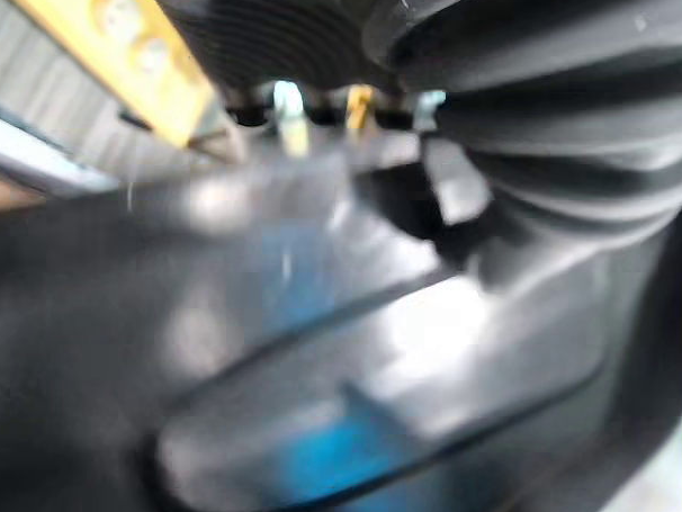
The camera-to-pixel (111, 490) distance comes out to 11 centimetres.
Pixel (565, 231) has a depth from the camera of 8 centimetres.
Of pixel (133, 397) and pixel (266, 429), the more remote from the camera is pixel (266, 429).
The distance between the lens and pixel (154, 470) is 12 centimetres.
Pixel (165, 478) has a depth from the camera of 12 centimetres.
